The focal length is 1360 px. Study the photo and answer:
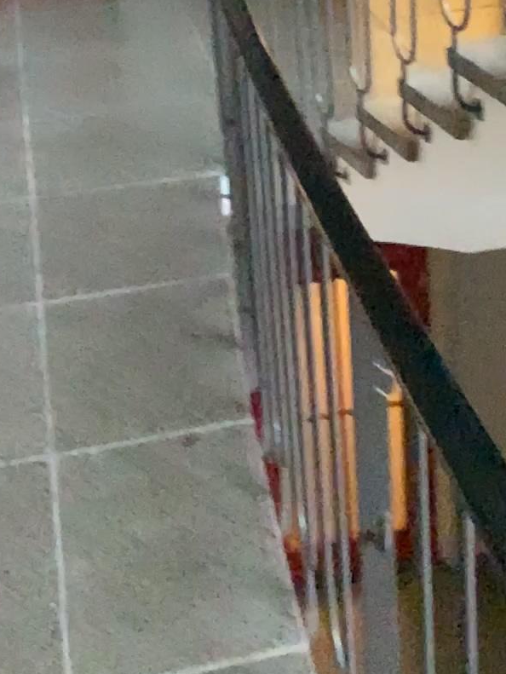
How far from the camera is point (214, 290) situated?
11.3 ft

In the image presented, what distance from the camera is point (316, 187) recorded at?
2031 millimetres

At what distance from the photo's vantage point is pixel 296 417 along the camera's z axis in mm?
2239

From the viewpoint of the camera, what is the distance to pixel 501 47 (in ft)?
9.09

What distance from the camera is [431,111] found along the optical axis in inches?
126

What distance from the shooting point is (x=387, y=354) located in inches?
56.9

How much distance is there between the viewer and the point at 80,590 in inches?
96.3

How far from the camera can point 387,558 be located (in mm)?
1679
